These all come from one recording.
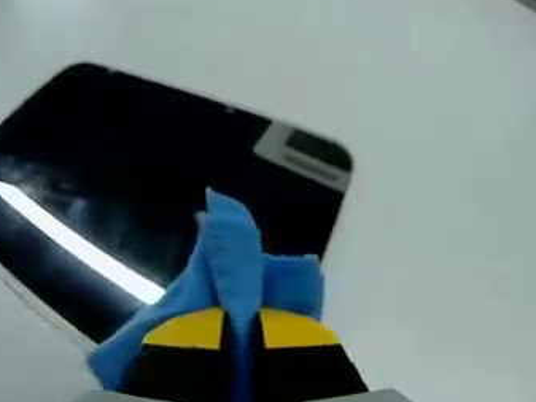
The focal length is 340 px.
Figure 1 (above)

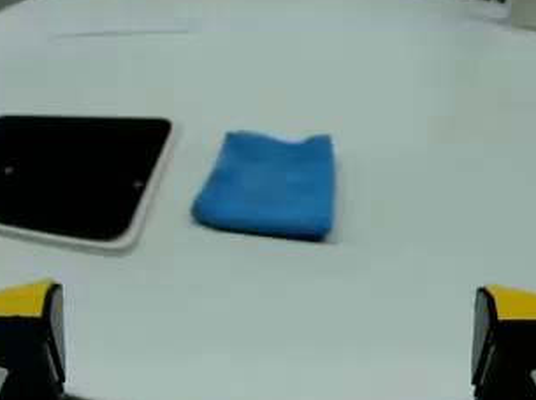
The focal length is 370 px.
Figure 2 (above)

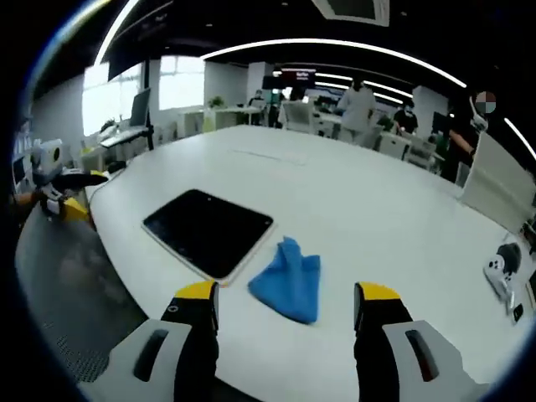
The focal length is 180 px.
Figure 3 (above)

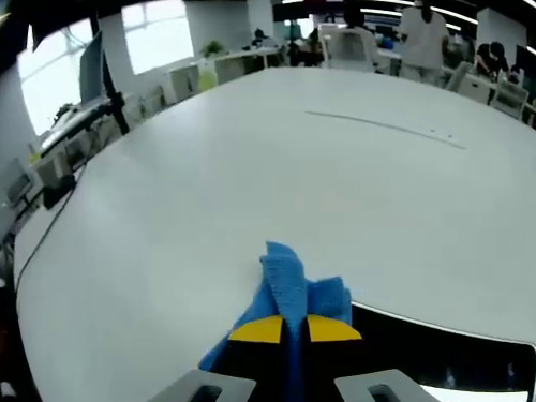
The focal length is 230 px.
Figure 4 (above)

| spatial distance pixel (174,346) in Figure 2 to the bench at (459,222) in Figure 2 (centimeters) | 21.3 |
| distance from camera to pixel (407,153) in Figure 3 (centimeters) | 234.0 |
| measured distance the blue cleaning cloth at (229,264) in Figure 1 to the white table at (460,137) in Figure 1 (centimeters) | 20.9 |
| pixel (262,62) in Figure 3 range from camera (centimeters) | 511.8 |
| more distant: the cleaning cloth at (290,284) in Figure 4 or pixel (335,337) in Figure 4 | cleaning cloth at (290,284) in Figure 4 |
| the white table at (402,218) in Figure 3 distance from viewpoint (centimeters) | 36.5 |
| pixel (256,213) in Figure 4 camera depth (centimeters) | 20.9 |
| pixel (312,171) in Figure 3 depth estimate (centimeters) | 54.2 |
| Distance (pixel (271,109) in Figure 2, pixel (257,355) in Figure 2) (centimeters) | 25.9 |
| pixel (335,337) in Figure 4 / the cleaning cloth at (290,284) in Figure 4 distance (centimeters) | 4.0 |
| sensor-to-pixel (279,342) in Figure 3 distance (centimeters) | 15.0 |
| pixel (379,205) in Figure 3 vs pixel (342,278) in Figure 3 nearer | pixel (342,278) in Figure 3 |
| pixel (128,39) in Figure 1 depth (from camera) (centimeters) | 26.3 |
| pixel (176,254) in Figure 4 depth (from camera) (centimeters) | 18.5 |
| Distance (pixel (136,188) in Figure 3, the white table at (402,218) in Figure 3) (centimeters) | 73.4 |
